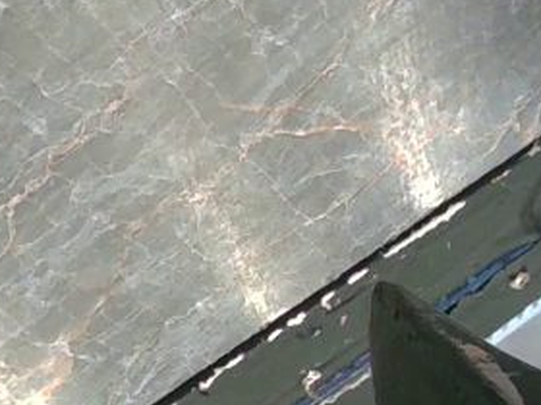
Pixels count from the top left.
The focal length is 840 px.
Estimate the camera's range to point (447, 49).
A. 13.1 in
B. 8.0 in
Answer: A
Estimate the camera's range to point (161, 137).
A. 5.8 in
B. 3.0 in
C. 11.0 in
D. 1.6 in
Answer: C
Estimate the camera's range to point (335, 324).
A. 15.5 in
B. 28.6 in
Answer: A
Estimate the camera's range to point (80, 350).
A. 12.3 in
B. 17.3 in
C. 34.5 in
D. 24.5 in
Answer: A
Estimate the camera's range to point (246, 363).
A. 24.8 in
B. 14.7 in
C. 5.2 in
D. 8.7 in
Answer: B
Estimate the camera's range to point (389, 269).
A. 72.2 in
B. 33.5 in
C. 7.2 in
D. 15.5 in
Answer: D
